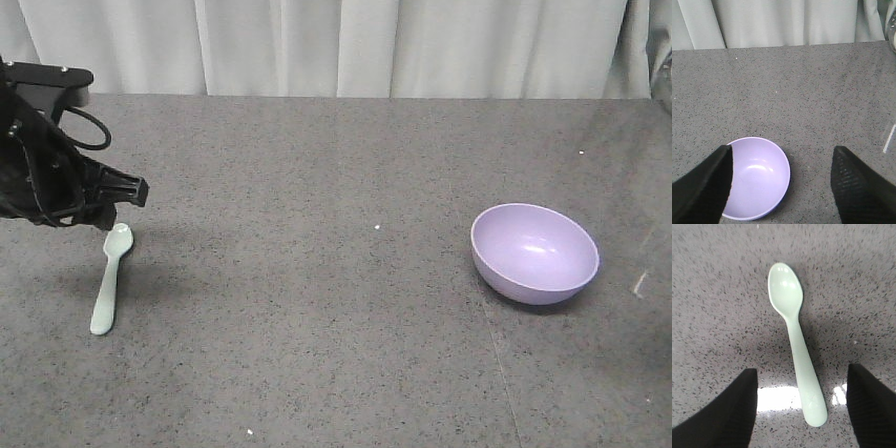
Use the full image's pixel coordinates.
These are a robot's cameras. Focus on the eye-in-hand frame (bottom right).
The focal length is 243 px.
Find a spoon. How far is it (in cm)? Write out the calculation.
Location: (798, 348)
Edges: (779, 263), (813, 426)
Apparent size = sqrt((813 - 779)^2 + (426 - 263)^2) = 167 px
Physical size: about 15.6 cm
Distance from the camera = focal length * physical size / apparent size = 243 * 15.6 / 167 = 22.7 cm
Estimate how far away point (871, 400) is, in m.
0.088
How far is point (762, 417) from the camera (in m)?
0.186
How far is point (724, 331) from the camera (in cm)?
24.2
